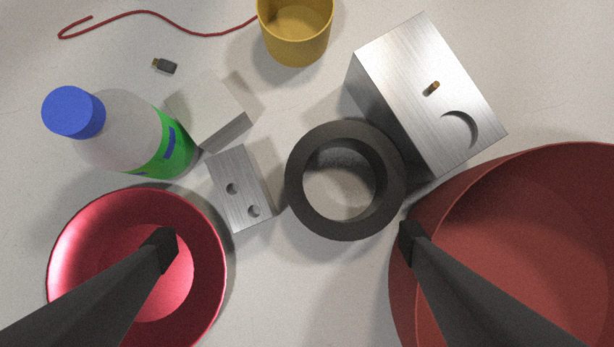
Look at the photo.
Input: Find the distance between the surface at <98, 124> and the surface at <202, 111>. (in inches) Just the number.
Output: 3.9
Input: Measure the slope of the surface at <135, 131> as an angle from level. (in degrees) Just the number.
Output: 59
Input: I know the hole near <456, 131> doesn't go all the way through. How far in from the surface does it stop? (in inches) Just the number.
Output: 0.2
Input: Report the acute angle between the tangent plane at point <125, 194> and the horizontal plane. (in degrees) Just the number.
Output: 27
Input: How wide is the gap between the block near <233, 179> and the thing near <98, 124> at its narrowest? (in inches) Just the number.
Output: 1.1
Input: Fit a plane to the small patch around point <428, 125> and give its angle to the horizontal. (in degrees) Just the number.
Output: 0
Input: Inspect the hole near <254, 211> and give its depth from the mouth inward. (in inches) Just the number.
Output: 0.4
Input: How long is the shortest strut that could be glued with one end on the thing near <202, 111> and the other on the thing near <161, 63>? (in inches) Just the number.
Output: 1.7
